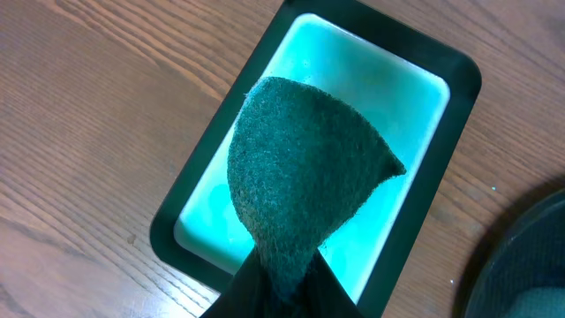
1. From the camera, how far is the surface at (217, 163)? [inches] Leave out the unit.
10.2
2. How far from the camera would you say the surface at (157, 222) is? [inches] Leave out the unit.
8.9
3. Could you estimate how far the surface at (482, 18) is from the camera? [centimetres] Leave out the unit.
29.9
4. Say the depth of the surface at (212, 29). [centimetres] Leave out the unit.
28.6
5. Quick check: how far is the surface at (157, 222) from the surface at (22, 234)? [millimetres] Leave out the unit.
134
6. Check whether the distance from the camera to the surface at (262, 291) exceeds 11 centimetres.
no
